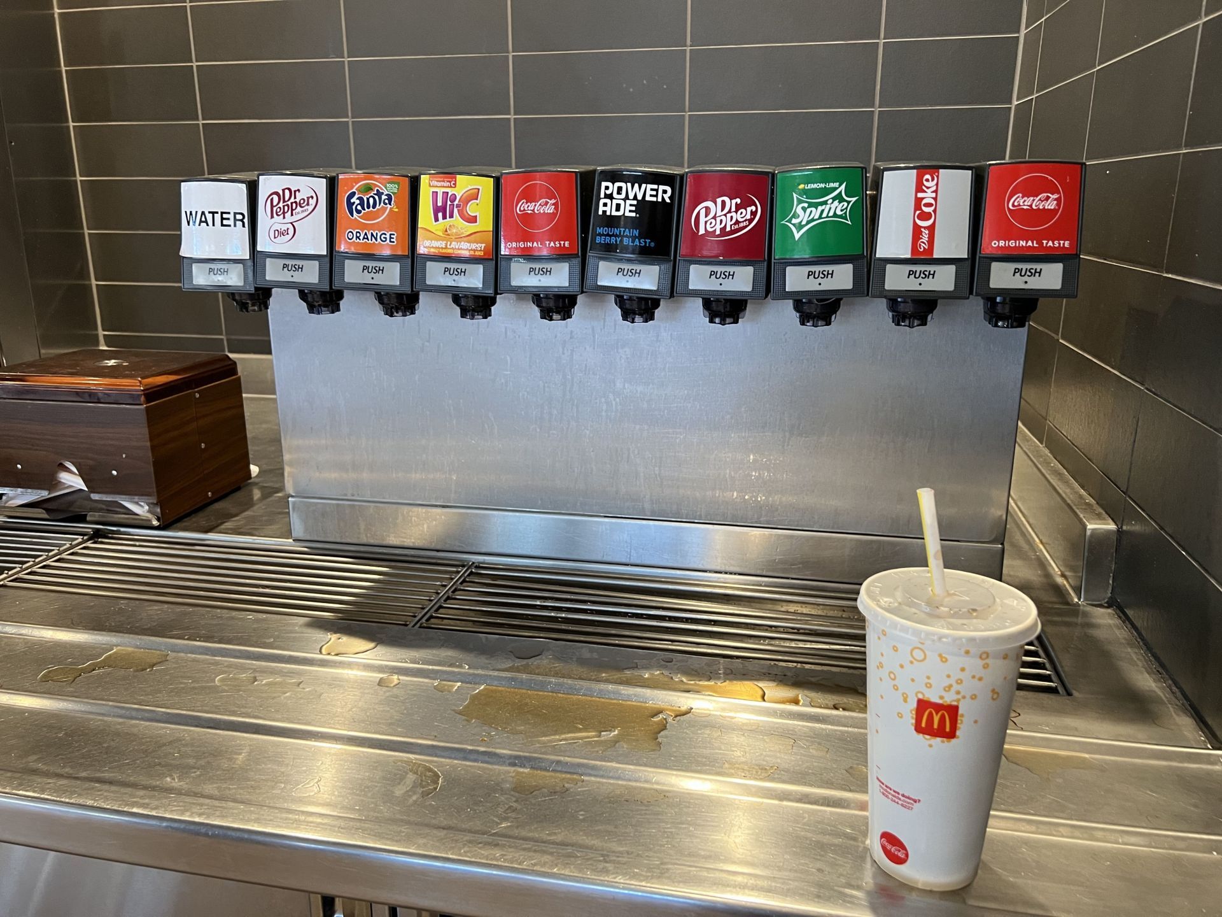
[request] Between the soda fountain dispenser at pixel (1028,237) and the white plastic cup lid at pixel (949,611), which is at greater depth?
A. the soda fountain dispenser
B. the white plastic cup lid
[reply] A
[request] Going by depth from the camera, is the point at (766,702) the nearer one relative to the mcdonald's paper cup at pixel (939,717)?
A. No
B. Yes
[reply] A
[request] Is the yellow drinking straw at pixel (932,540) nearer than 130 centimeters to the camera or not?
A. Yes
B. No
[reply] A
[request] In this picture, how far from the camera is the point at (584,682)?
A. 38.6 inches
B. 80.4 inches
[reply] A
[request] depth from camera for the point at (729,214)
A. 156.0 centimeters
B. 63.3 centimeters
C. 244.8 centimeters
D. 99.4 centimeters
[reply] D
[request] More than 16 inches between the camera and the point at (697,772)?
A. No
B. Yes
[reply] B
